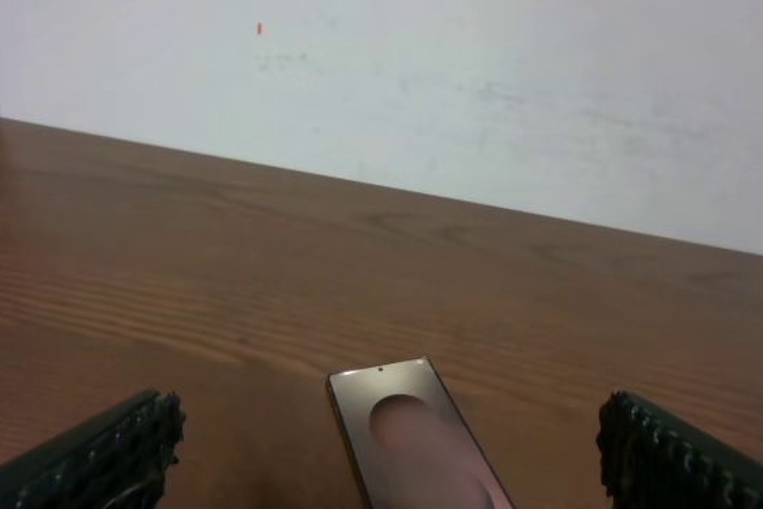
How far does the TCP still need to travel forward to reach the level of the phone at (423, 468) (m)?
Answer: 0.116 meters more.
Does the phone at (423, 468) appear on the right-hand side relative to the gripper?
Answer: Yes
